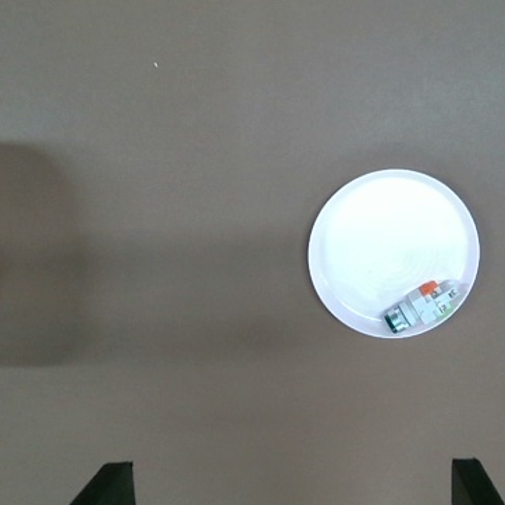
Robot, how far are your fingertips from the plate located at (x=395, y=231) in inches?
17.7 inches.
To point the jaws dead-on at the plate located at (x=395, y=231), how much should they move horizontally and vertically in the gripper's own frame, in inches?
3.5 inches to the right; 2.2 inches up.
